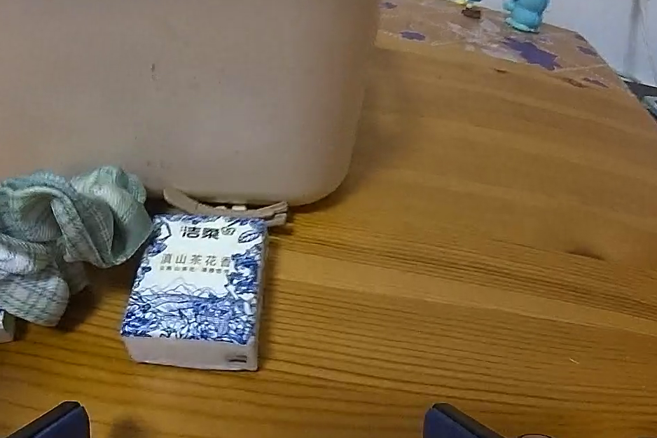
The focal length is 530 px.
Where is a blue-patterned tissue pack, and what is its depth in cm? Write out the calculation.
Location: (195, 302)
Endpoints: (133, 286), (261, 296)
Size in pixels = sqrt((261 - 133)^2 + (296 - 286)^2) = 128 px
Actual size: about 4.9 cm
Distance = focal length * actual size / size in pixels = 530 * 4.9 / 128 = 20.3 cm
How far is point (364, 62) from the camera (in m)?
0.206
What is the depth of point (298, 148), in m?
0.222
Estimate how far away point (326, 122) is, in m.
0.215
